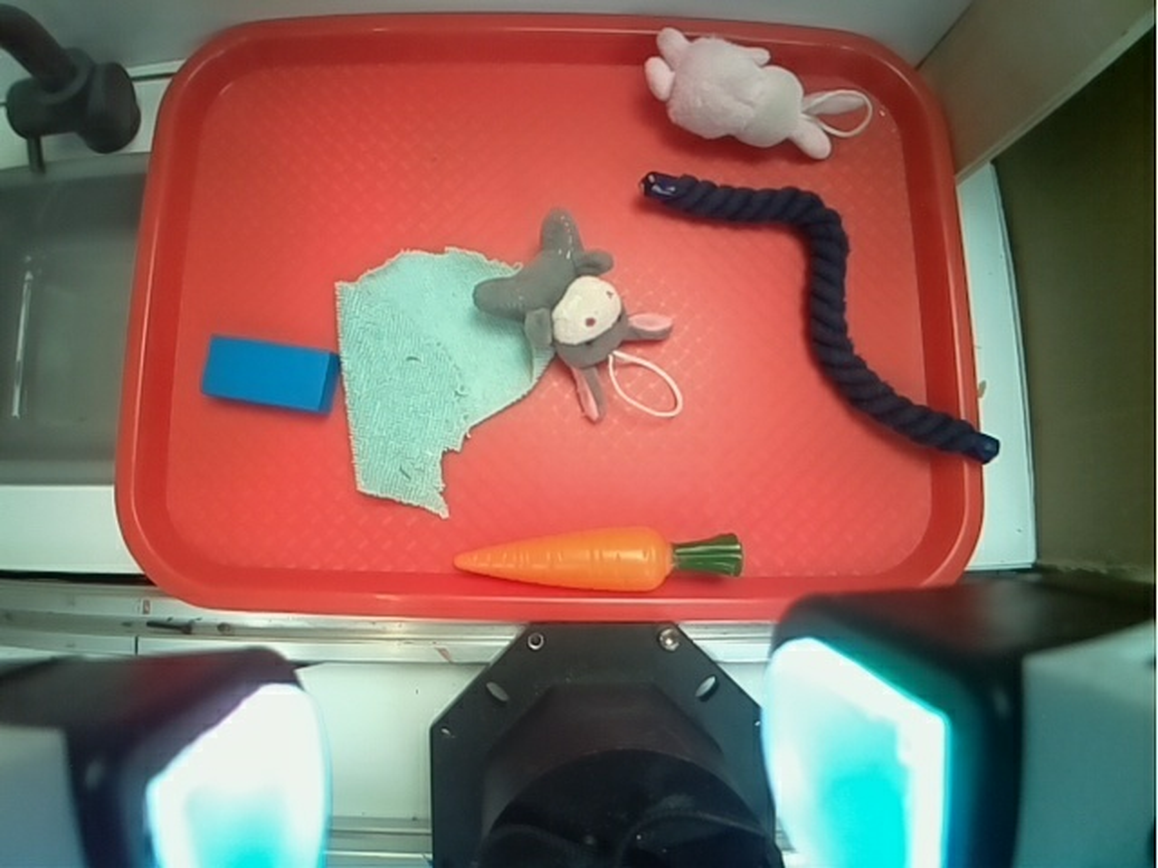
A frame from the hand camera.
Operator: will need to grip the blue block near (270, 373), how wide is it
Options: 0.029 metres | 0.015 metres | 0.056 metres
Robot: 0.029 metres
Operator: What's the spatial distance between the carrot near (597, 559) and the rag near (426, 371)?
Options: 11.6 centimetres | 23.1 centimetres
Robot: 11.6 centimetres
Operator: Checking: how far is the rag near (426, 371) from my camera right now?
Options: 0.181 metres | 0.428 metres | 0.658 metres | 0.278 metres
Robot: 0.278 metres
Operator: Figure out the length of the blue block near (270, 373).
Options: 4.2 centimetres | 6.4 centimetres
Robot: 6.4 centimetres
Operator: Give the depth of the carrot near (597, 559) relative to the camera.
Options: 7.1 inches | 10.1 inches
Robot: 10.1 inches
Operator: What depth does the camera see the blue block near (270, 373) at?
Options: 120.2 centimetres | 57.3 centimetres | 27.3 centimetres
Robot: 27.3 centimetres
